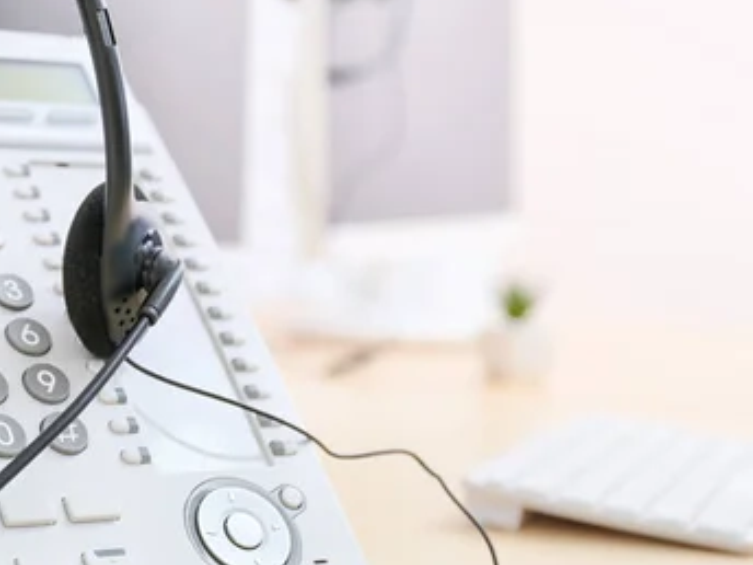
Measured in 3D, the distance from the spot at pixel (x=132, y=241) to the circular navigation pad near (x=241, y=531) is 4.2 inches.
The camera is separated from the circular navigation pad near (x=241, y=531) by 25.7 inches.
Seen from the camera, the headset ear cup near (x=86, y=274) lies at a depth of 27.2 inches.
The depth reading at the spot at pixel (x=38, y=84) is 32.3 inches.
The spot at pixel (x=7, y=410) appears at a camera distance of 26.0 inches.
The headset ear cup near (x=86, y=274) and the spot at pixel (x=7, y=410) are 2.3 inches apart.
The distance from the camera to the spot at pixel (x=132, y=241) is 27.2 inches.
